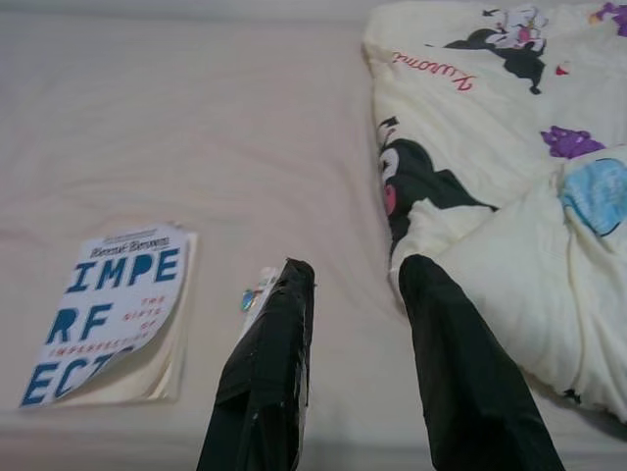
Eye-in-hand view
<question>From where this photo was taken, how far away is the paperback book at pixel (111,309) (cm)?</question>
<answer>Approximately 27.2 centimetres.</answer>
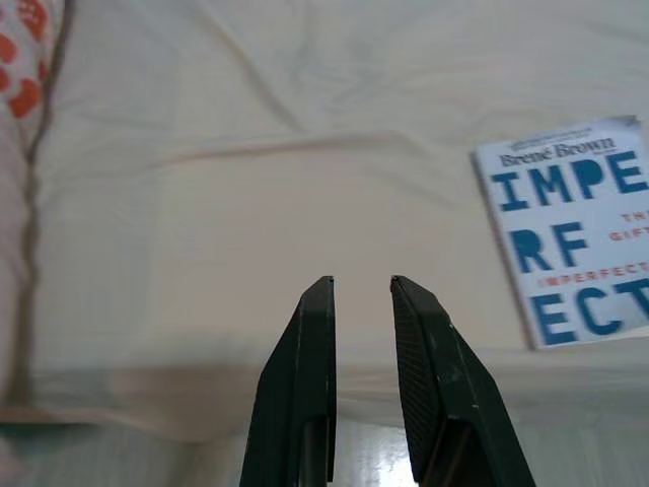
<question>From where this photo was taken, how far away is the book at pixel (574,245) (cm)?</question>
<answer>Approximately 23.6 centimetres.</answer>
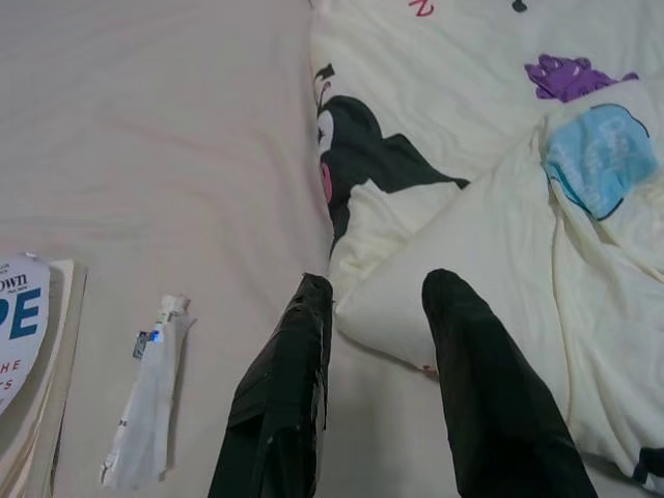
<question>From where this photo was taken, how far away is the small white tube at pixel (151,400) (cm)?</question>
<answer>Approximately 20.8 centimetres.</answer>
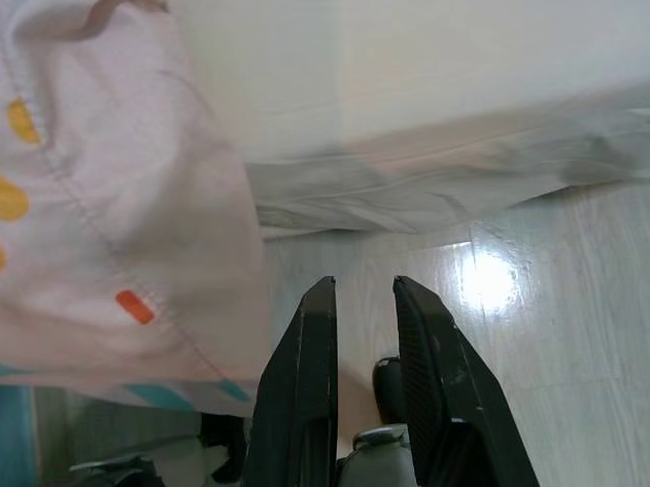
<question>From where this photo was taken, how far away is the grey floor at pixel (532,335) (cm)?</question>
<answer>Approximately 57.8 centimetres.</answer>
